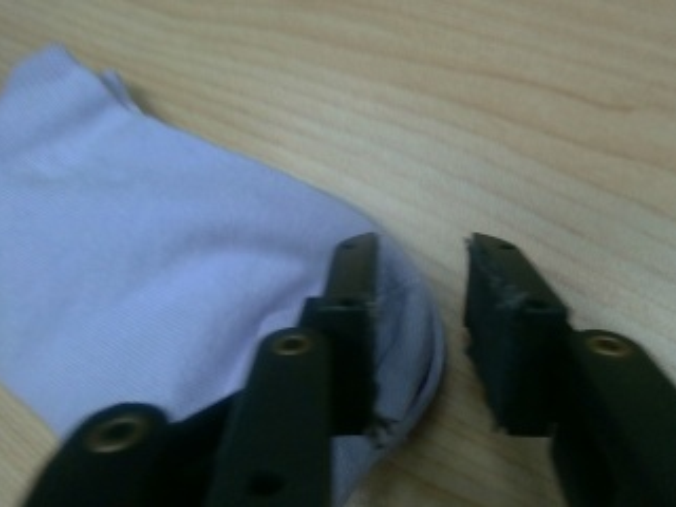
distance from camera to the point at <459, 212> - 0.126m
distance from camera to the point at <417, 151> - 0.137m
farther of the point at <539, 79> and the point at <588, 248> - the point at <539, 79>
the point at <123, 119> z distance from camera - 0.143m
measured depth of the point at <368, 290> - 0.075m
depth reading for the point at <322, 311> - 0.072m
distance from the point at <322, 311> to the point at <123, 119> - 0.106m
